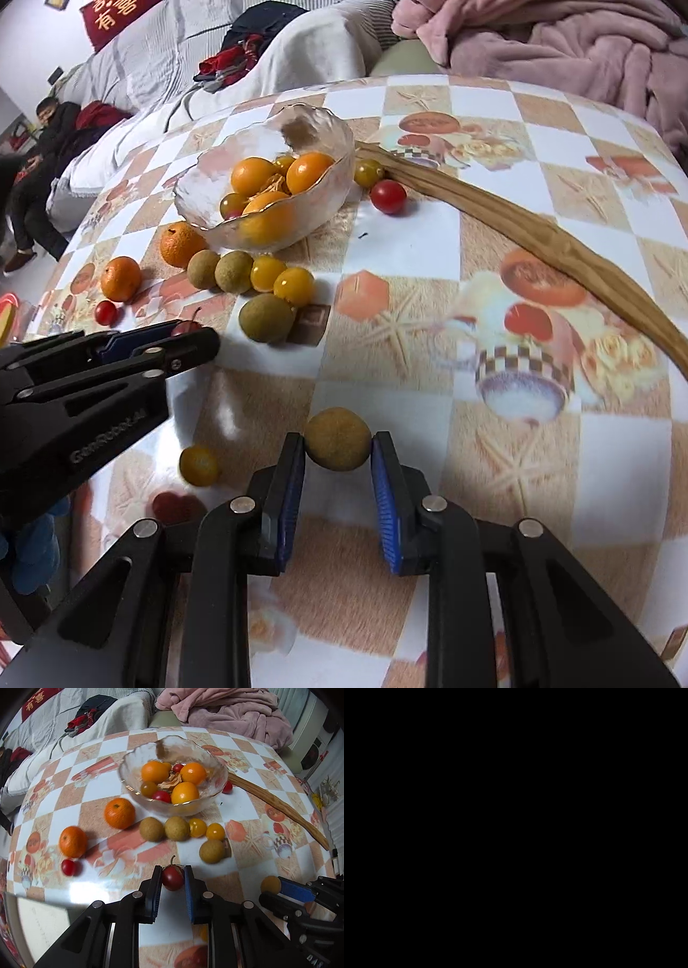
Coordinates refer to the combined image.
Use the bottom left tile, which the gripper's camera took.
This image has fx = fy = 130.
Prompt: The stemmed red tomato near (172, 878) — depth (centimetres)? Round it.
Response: The depth is 11 cm.

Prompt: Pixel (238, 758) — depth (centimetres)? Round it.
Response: The depth is 23 cm.

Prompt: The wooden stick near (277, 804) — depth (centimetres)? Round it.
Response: The depth is 18 cm.

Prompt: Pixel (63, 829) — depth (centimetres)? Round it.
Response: The depth is 15 cm.

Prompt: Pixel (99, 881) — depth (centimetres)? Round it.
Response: The depth is 12 cm.

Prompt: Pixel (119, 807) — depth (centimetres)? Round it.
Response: The depth is 13 cm.

